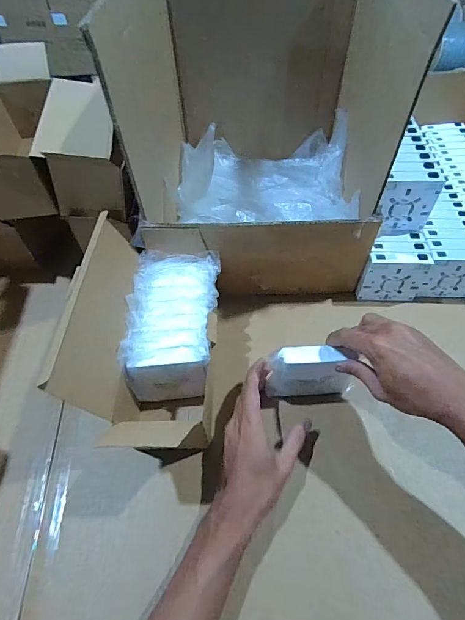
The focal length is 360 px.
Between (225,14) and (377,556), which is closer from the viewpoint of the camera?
(377,556)

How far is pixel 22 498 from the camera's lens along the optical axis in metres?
0.419

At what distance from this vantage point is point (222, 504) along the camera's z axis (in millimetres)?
367

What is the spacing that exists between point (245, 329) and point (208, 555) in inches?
10.69

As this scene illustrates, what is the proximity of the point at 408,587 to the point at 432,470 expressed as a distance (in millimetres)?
119

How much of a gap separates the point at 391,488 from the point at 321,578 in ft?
0.381

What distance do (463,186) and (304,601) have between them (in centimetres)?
61.2

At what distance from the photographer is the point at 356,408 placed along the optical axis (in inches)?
18.23

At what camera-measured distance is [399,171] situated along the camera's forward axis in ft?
1.508

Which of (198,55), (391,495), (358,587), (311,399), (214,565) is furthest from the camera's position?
(198,55)

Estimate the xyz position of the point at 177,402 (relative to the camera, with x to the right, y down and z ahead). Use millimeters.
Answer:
(-70, 118, 480)

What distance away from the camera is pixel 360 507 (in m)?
0.404

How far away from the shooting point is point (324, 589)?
0.372m

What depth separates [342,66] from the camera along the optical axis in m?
0.546

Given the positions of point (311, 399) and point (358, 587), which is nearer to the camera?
point (358, 587)

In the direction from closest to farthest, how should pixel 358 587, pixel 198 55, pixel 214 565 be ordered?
pixel 214 565, pixel 358 587, pixel 198 55

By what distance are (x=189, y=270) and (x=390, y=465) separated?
0.337 m

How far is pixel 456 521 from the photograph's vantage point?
1.306ft

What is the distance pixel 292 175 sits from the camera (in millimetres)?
602

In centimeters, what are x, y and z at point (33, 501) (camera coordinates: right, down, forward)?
(-21.2, 20.4, 41.6)

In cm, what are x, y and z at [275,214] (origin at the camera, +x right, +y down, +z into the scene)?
(6.8, -15.2, 55.6)

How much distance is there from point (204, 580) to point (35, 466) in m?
0.234
